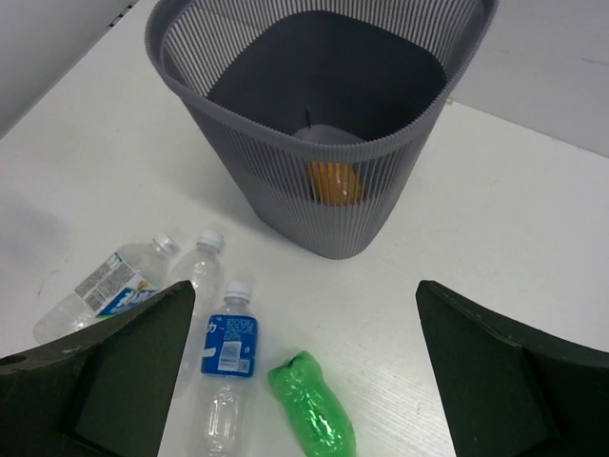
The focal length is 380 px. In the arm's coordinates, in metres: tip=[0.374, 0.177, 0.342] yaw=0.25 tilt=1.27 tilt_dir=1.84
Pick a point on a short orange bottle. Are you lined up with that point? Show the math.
Short orange bottle: at (333, 182)
Spot straight below the gripper: (325, 366)
Offset right in the picture ~ 0.014 m
Offset up in the picture ~ 0.117 m
Picture right, in the arm's axes = (cos(yaw), sin(yaw)) = (cos(0.25), sin(0.25)) = (0.969, 0.247)
Picture up, in the arm's axes = (-sin(yaw), cos(yaw)) = (-0.247, 0.969)
Move = offset right * picture right + offset up * picture up = 0.014 * (0.969, 0.247) + 0.117 * (-0.247, 0.969) = (-0.015, 0.117) m
Target = tip + move = (0.374, 0.177) + (-0.015, 0.117) = (0.359, 0.294) m
Length of the move = sqrt((-0.015)**2 + 0.117**2) = 0.118 m
Lined up (within 0.02 m)? 0.118 >= 0.02, so no
